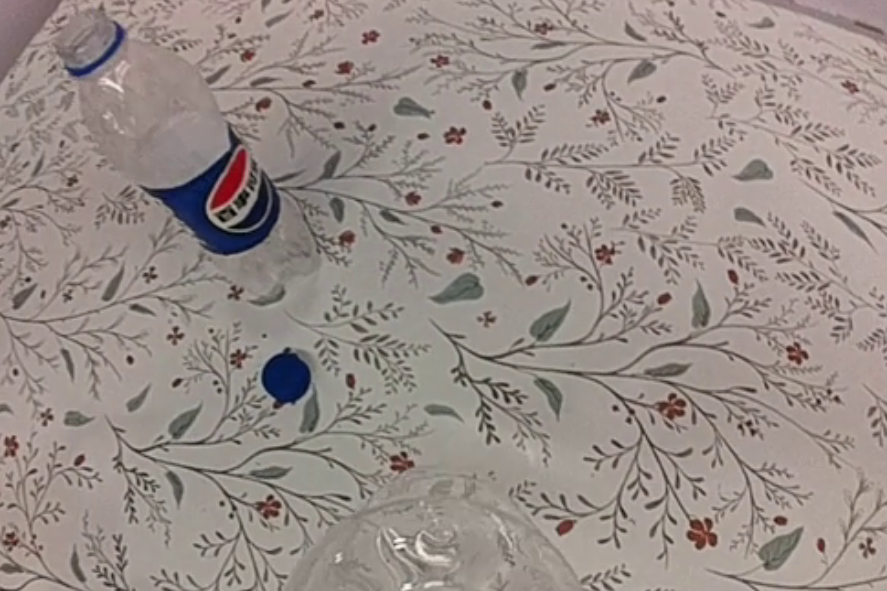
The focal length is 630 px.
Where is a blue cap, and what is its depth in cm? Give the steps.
Location: (286, 376)
Edges: (269, 359), (304, 394)
Size in pixels = √((304 − 269)² + (394 − 359)²) = 49 px
Actual size ≈ 3.2 cm
Distance from the camera = focal length × actual size / size in pixels = 630 × 3.2 / 49 = 41.1 cm
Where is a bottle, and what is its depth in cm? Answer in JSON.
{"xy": [150, 112], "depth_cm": 24.8}
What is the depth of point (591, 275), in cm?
37.9
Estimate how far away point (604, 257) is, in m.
0.38
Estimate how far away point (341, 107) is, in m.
0.46
